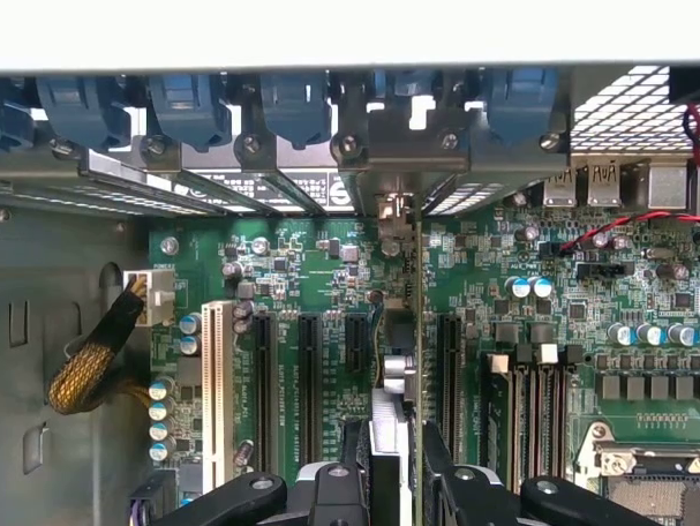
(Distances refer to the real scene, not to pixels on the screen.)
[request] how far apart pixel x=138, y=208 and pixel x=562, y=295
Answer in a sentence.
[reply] Going straight from pixel x=138, y=208 to pixel x=562, y=295 covers 7 inches.
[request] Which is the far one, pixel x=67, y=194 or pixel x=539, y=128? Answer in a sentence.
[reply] For pixel x=67, y=194 versus pixel x=539, y=128, the deeper object is pixel x=67, y=194.
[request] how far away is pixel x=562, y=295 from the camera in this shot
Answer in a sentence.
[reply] Measured from the camera, pixel x=562, y=295 is 8 inches away.
